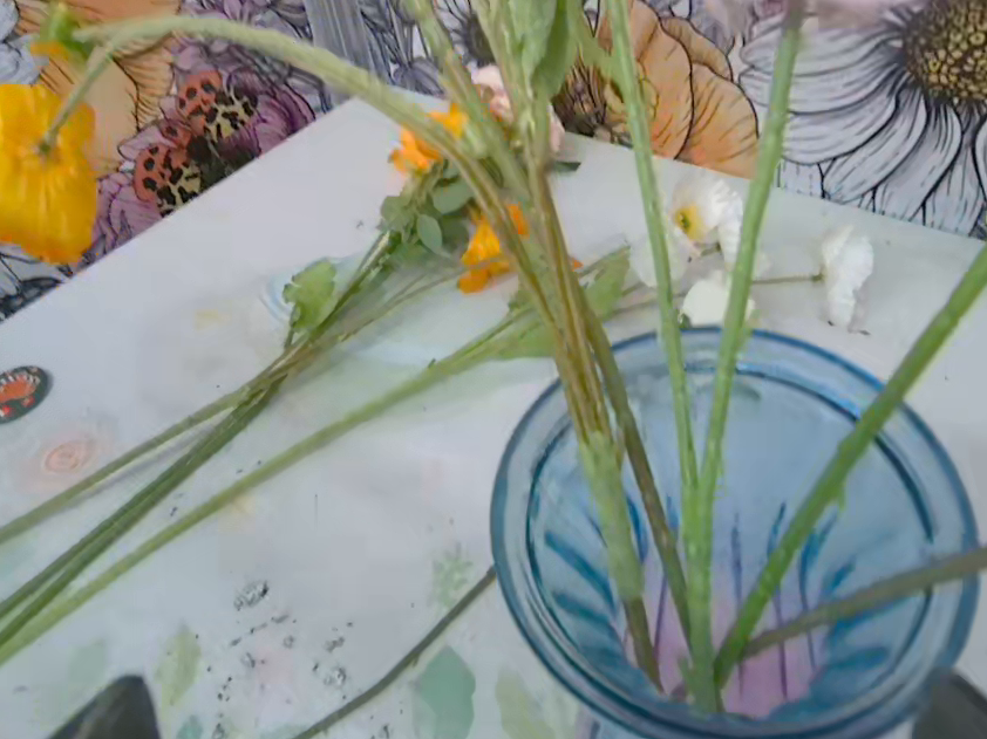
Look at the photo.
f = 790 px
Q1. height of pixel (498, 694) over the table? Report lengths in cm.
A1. 0.0

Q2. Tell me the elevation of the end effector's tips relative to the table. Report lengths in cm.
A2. 27.0

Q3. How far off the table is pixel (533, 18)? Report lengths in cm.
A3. 30.2

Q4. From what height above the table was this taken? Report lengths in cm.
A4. 36.7

